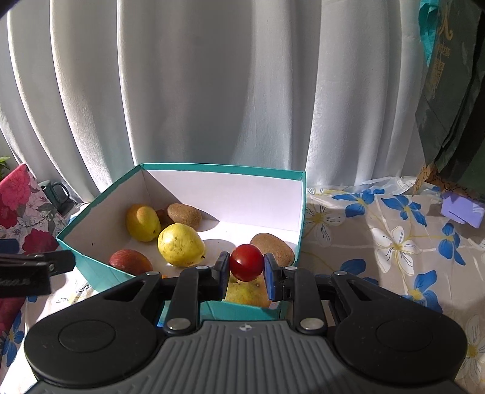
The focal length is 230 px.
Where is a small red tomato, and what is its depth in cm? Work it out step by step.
Pixel: (246, 262)
Endpoints: (246, 243), (246, 282)
Span in pixels = 282 − 243 = 39 px
True span ≈ 2.4 cm
Depth = focal length × true span / span in pixels = 230 × 2.4 / 39 = 14.2 cm
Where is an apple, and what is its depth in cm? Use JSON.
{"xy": [247, 292], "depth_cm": 21.3}
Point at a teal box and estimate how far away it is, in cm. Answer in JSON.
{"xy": [100, 274], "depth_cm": 20.5}
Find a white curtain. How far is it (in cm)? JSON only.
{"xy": [212, 91], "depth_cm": 35.4}
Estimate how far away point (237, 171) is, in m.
0.324
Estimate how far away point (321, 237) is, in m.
0.340
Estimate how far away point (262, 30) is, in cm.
28.7
